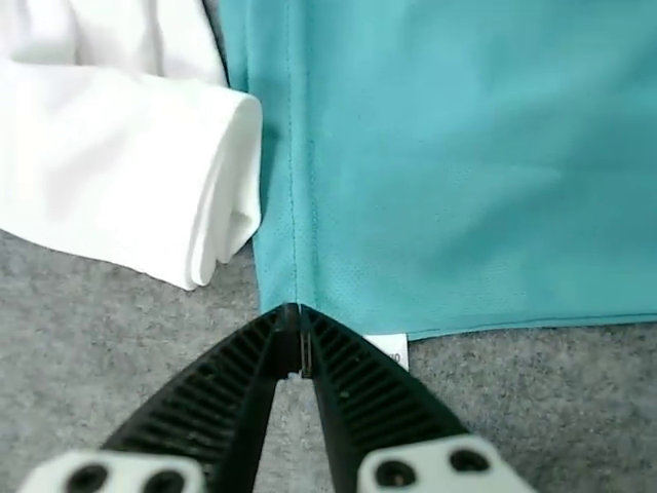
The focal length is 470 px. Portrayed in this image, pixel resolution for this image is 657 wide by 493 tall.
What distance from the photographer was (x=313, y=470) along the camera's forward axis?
7.16 inches

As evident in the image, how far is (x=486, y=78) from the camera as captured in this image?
0.145 m

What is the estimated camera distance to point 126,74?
13.4cm

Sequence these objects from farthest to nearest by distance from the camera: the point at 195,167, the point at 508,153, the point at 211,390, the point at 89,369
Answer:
the point at 89,369 → the point at 508,153 → the point at 195,167 → the point at 211,390

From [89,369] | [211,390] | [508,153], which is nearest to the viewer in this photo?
[211,390]

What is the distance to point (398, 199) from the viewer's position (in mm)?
156

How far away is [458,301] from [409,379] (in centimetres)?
7.3

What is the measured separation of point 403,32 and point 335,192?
0.175ft

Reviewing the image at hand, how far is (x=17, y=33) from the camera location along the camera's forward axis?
13.9cm

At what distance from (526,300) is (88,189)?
0.471ft

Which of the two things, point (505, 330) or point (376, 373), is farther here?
point (505, 330)

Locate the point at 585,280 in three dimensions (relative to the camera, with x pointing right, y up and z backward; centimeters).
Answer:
(8.9, -1.3, -15.6)

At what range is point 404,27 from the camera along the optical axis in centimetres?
14.3

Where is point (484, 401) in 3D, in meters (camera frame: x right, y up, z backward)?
(0.061, -0.058, -0.171)

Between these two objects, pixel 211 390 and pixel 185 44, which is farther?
pixel 185 44

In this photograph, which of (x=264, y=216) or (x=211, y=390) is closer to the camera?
(x=211, y=390)

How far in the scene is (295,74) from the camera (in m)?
0.148

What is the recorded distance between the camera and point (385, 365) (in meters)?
0.100

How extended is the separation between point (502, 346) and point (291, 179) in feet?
0.311

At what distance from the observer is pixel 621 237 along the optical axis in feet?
0.501

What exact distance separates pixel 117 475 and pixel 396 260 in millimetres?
110

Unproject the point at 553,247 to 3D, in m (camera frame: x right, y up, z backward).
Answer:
(0.078, -0.002, -0.155)

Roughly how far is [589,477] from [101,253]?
0.628 feet
